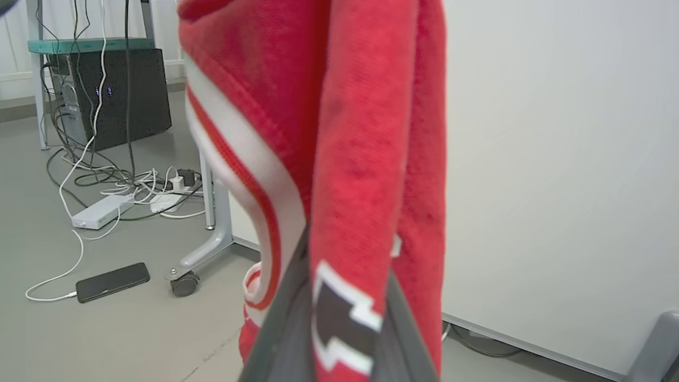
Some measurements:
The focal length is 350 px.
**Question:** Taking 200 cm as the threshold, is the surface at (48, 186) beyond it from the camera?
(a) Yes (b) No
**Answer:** b

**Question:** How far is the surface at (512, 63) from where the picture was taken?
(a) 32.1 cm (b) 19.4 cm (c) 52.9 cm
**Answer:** c

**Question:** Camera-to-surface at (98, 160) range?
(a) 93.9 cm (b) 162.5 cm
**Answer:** b

